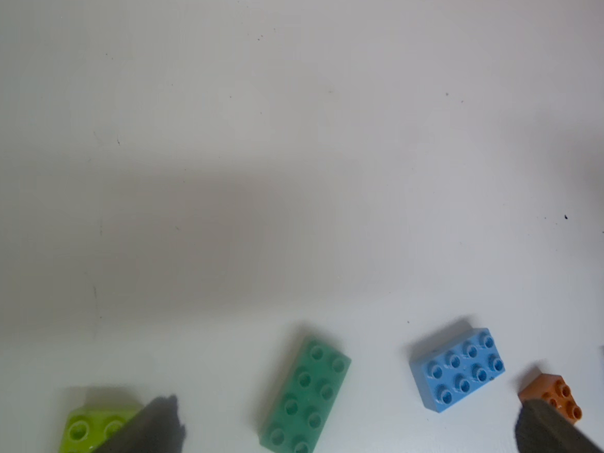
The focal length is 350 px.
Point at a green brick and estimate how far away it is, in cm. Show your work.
Position in the image: (294, 426)
Edge pixels: (282, 390), (329, 412)
Span in the image = sqrt((329 - 282)**2 + (412 - 390)**2) = 52 px
Actual span ~ 3.2 cm
Distance from the camera = focal length * actual span / span in the image = 350 * 3.2 / 52 = 21.5 cm
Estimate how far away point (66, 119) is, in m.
0.23
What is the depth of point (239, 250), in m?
0.24
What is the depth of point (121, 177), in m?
0.23
